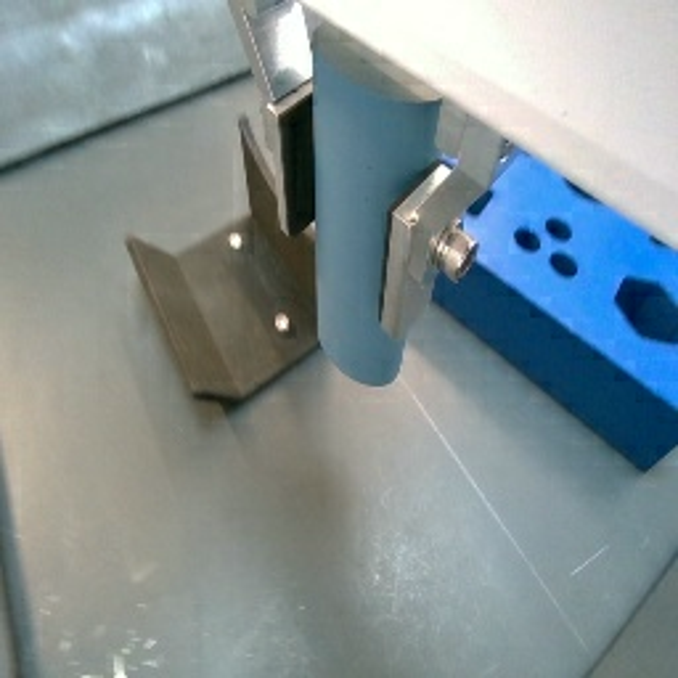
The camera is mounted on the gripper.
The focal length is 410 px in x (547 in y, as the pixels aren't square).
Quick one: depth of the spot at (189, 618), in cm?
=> 22.3
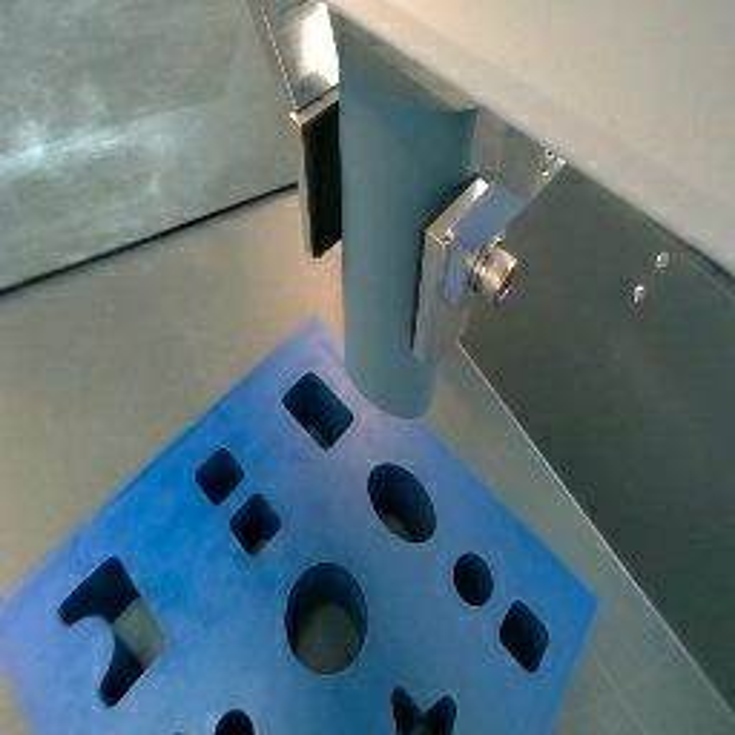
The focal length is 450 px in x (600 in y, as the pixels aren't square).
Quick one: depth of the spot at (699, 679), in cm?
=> 28.0
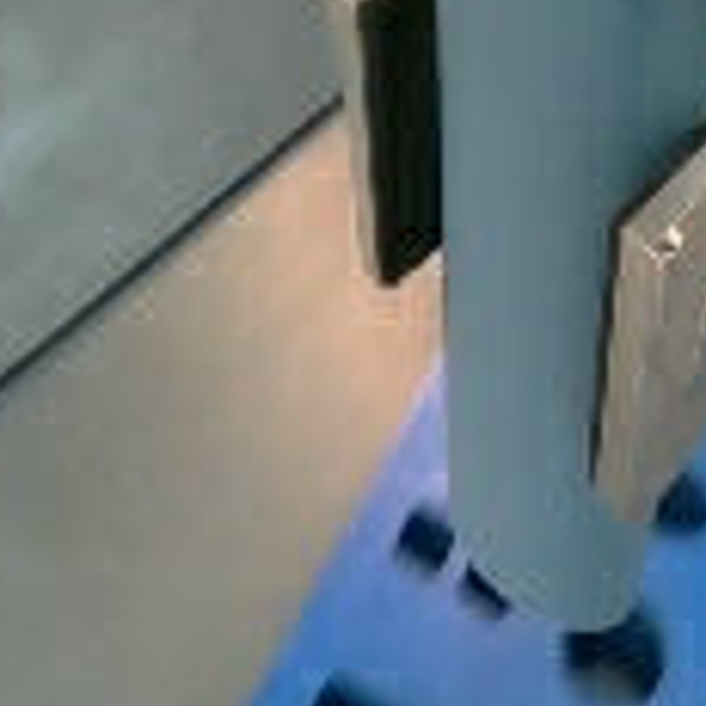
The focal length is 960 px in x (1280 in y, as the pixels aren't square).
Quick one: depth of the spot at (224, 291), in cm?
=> 56.7
